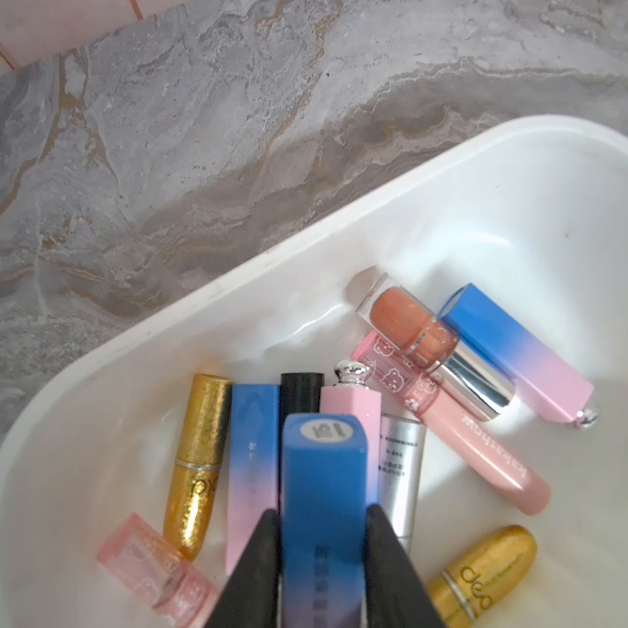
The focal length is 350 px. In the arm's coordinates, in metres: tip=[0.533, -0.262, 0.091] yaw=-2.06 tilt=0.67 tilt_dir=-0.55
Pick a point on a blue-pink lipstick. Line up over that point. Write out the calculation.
Blue-pink lipstick: pixel (321, 462)
Spot straight below the gripper: (322, 520)
Gap right in the image ≈ -0.002 m
Gap up in the image ≈ 0.018 m
Image right, in the arm's axes = (cos(yaw), sin(yaw)) = (cos(-2.06), sin(-2.06)) = (-0.470, -0.883)
Image up, in the arm's axes = (-sin(yaw), cos(yaw)) = (0.883, -0.470)
Move = gap right × image right + gap up × image up = -0.002 × (-0.470, -0.883) + 0.018 × (0.883, -0.470) = (0.017, -0.007) m
New position = tip + move = (0.533, -0.262) + (0.017, -0.007) = (0.550, -0.269) m
Distance to move = √(0.017² + (-0.007)²) = 0.018 m
Already lined up (within 0.02 m)? 0.018 < 0.02, so yes
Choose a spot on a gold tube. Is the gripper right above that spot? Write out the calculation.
Gold tube: pixel (198, 462)
Spot straight below the gripper: (322, 520)
Gap right in the image ≈ -0.049 m
Gap up in the image ≈ 0.005 m
Image right, in the arm's axes = (cos(yaw), sin(yaw)) = (cos(-2.06), sin(-2.06)) = (-0.470, -0.883)
Image up, in the arm's axes = (-sin(yaw), cos(yaw)) = (0.883, -0.470)
Move = gap right × image right + gap up × image up = -0.049 × (-0.470, -0.883) + 0.005 × (0.883, -0.470) = (0.027, 0.041) m
New position = tip + move = (0.533, -0.262) + (0.027, 0.041) = (0.560, -0.221) m
Distance to move = √(0.027² + 0.041²) = 0.049 m
Lined up (within 0.02 m)? 0.049 ≥ 0.02, so no
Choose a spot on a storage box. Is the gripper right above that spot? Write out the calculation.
Storage box: pixel (591, 260)
Spot straight below the gripper: (322, 520)
Gap right in the image ≈ 0.118 m
Gap up in the image ≈ 0.084 m
Image right, in the arm's axes = (cos(yaw), sin(yaw)) = (cos(-2.06), sin(-2.06)) = (-0.470, -0.883)
Image up, in the arm's axes = (-sin(yaw), cos(yaw)) = (0.883, -0.470)
Move = gap right × image right + gap up × image up = 0.118 × (-0.470, -0.883) + 0.084 × (0.883, -0.470) = (0.019, -0.144) m
New position = tip + move = (0.533, -0.262) + (0.019, -0.144) = (0.552, -0.406) m
Distance to move = √(0.019² + (-0.144)²) = 0.145 m
Lined up (within 0.02 m)? 0.145 ≥ 0.02, so no
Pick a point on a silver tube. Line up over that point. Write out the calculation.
Silver tube: pixel (402, 478)
Spot straight below the gripper: (322, 520)
Gap right in the image ≈ 0.037 m
Gap up in the image ≈ -0.001 m
Image right, in the arm's axes = (cos(yaw), sin(yaw)) = (cos(-2.06), sin(-2.06)) = (-0.470, -0.883)
Image up, in the arm's axes = (-sin(yaw), cos(yaw)) = (0.883, -0.470)
Move = gap right × image right + gap up × image up = 0.037 × (-0.470, -0.883) + (-0.001) × (0.883, -0.470) = (-0.018, -0.032) m
New position = tip + move = (0.533, -0.262) + (-0.018, -0.032) = (0.515, -0.294) m
Distance to move = √((-0.018)² + (-0.032)²) = 0.037 m
Already lined up (within 0.02 m)? 0.037 ≥ 0.02, so no
